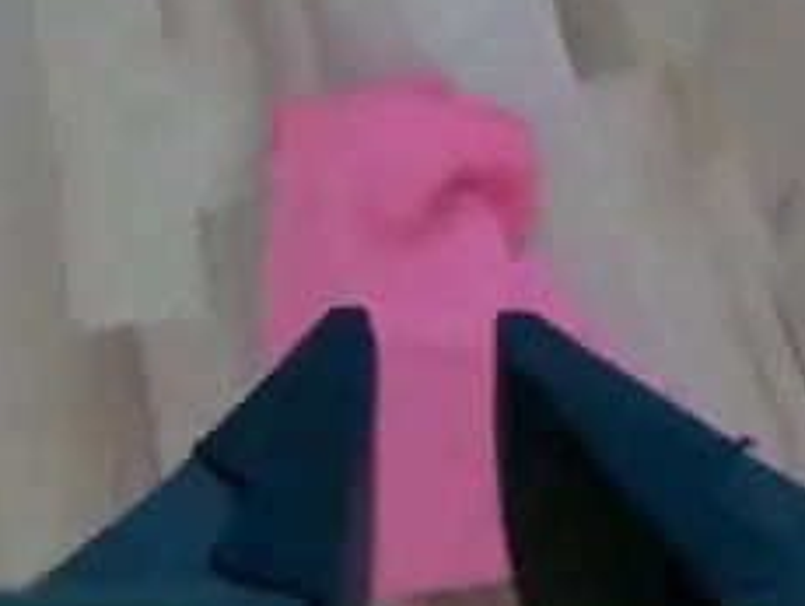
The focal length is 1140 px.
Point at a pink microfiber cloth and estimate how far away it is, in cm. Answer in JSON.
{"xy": [404, 166], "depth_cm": 32.3}
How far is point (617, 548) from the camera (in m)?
0.07
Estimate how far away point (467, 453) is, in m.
0.31
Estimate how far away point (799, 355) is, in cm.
34.0
